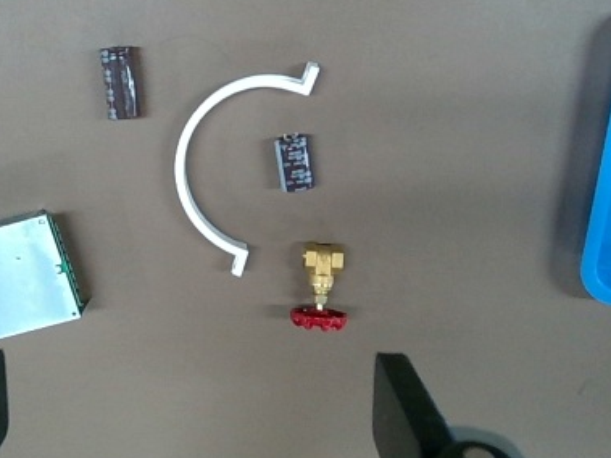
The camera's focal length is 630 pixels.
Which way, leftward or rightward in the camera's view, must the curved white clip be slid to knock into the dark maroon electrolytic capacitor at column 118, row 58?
Leftward
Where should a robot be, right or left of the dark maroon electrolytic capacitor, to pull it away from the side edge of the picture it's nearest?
Right
